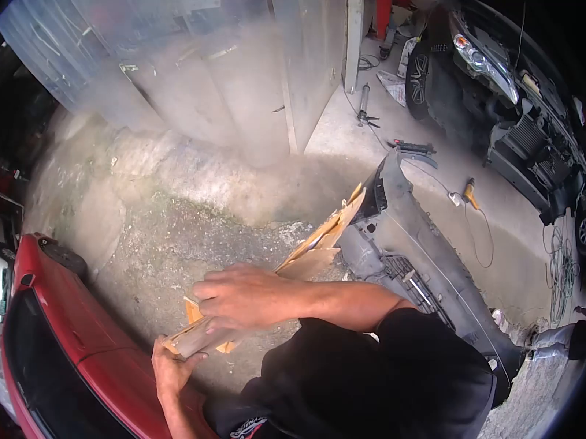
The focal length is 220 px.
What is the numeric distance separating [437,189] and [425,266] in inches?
23.61

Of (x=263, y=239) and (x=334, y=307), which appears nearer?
(x=334, y=307)

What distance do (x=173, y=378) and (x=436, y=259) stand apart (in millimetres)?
1519

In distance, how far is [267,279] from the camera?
11.45 inches

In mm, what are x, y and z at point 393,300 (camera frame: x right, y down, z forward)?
(173, 133, 332)

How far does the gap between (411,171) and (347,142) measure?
0.57m

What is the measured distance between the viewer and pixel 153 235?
5.795 ft

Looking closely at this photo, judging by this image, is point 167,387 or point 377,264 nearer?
point 167,387

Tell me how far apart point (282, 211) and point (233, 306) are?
138.4 centimetres

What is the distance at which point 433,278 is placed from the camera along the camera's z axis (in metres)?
1.34

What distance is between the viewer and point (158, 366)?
1.038 feet

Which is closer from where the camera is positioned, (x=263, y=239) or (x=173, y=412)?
(x=173, y=412)

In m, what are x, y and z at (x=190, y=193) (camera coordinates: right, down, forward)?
(-0.893, -0.239, 1.804)

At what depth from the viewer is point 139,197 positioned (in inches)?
76.20

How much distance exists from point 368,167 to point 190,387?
213.4 cm

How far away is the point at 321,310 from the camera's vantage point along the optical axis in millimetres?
292

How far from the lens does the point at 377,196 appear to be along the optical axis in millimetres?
913

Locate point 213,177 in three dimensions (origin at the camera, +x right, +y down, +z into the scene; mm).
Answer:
(-653, -355, 1769)

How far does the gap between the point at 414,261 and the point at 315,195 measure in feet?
2.79

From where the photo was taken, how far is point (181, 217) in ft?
5.90

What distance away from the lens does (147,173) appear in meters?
1.96

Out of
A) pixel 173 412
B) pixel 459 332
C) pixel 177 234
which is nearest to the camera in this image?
pixel 173 412

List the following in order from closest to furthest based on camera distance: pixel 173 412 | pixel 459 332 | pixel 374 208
pixel 173 412, pixel 374 208, pixel 459 332
